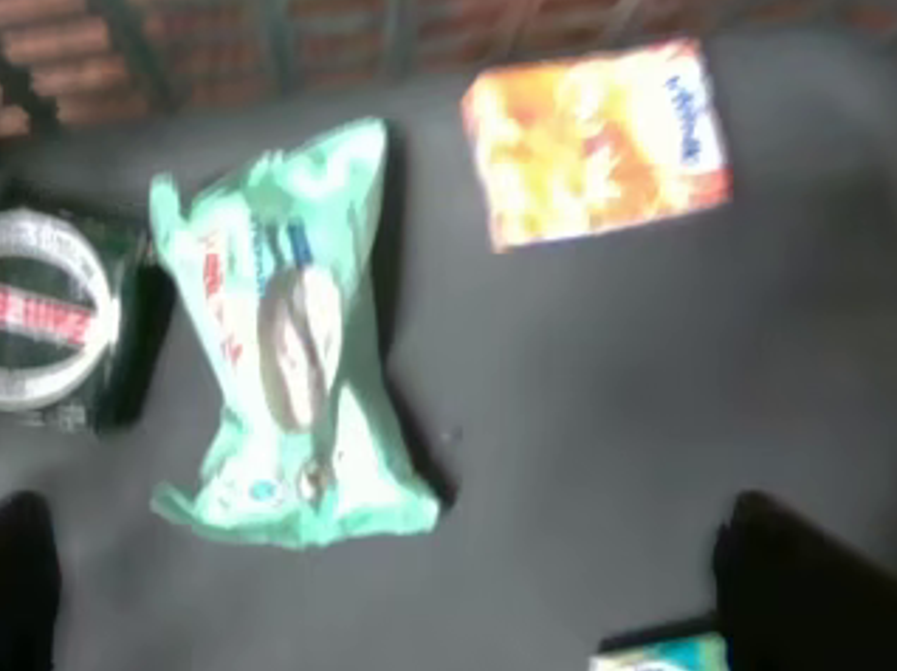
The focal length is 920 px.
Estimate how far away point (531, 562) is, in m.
0.287
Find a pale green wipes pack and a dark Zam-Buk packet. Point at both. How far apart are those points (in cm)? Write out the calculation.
Pale green wipes pack: at (311, 483), depth: about 25.9 cm
Dark Zam-Buk packet: at (29, 342), depth: about 26.9 cm
Difference in the image plane: about 9.2 cm
Depth difference = 26.9 - 25.9 = 1.0 cm
Straight-line distance = sqrt(difference in the image plane^2 + depth difference^2) = sqrt(9.2^2 + 1.0^2) = 9.3 cm
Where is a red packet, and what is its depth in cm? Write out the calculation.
Position in the image: (593, 136)
Edges: (478, 165), (713, 118)
Size in the image = sqrt((713 - 478)^2 + (165 - 118)^2) = 240 px
Real size: about 7.5 cm
Depth = focal length * real size / size in the image = 920 * 7.5 / 240 = 28.8 cm
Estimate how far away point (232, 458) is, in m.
0.261
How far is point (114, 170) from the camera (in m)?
0.299
